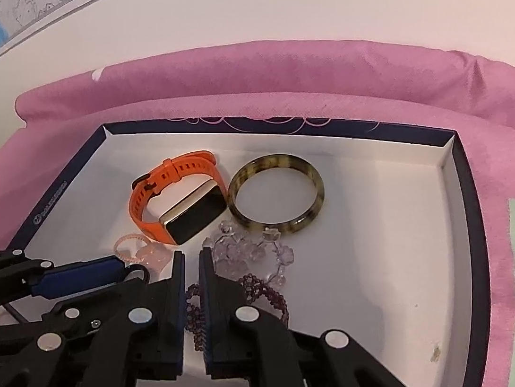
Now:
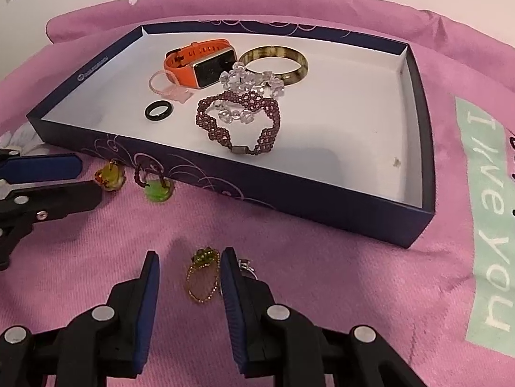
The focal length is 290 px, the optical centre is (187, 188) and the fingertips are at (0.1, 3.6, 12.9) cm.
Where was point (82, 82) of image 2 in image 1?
[40, 225]
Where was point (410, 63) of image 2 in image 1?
[459, 159]
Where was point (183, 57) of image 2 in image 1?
[155, 184]
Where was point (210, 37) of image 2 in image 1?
[187, 145]
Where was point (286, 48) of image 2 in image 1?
[291, 157]
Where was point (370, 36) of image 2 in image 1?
[405, 126]
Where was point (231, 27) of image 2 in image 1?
[214, 126]
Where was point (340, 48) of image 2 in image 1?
[364, 144]
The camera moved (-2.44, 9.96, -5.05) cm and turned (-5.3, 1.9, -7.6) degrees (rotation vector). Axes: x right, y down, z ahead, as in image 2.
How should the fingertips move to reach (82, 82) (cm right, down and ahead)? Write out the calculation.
Same point in image 1: (40, 225)
Lens distortion: too large to triangulate
Depth by eye ≈ 26.5 cm
Right of the camera ≈ -10.6 cm
Down from the camera ≈ -10.7 cm
From the fingertips = (right, down, depth) − fingertips = (-10.6, -10.7, 26.5) − (0.1, 3.6, 12.9) = (-10.7, -14.3, 13.6) cm
Between the fingers? no
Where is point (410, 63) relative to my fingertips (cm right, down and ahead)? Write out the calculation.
Same point in image 1: (459, 159)
Lens distortion: too large to triangulate
Depth by eye ≈ 16.6 cm
Right of the camera ≈ 18.0 cm
Down from the camera ≈ -10.1 cm
From the fingertips = (right, down, depth) − fingertips = (18.0, -10.1, 16.6) − (0.1, 3.6, 12.9) = (17.9, -13.7, 3.7) cm
Between the fingers? no
